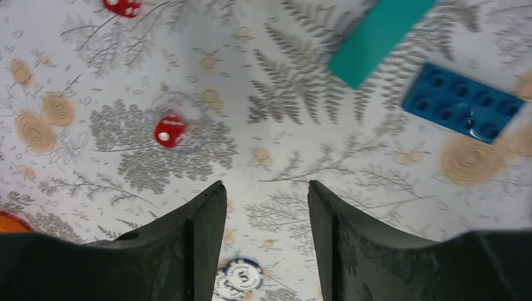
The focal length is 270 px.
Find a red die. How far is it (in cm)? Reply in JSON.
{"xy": [170, 128], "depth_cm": 19.9}
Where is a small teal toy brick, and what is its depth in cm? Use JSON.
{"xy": [449, 100], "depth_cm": 16.9}
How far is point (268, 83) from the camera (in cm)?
19.4
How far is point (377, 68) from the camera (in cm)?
17.8
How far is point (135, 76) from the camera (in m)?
0.208
